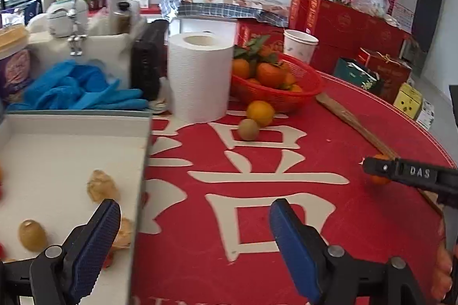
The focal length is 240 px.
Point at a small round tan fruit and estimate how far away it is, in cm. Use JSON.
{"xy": [33, 237], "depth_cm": 14.8}
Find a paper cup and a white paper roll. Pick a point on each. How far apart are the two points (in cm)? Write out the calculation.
Paper cup: pixel (301, 44), depth ~ 40.7 cm
White paper roll: pixel (199, 59), depth ~ 25.6 cm
Offset across the image ~ 22.2 cm
Depth offset = 40.7 - 25.6 = 15.1 cm
Total distance = sqrt(offset across the image**2 + depth offset**2) = sqrt(22.2**2 + 15.1**2) = 26.8 cm
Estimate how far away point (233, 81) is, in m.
0.317
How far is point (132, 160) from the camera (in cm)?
25.1
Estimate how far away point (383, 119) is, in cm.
36.4
